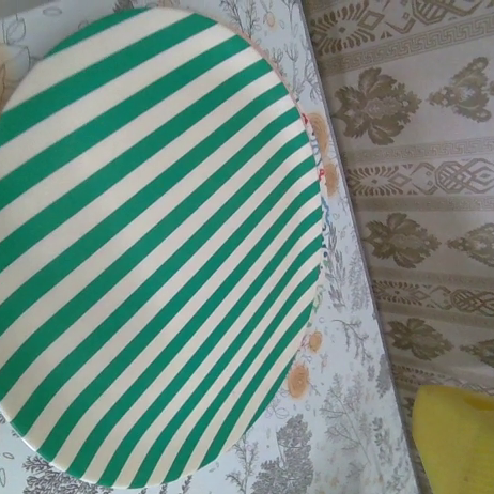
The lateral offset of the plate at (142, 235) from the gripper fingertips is 0.03 m to the left.
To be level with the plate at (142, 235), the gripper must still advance 0.12 m.
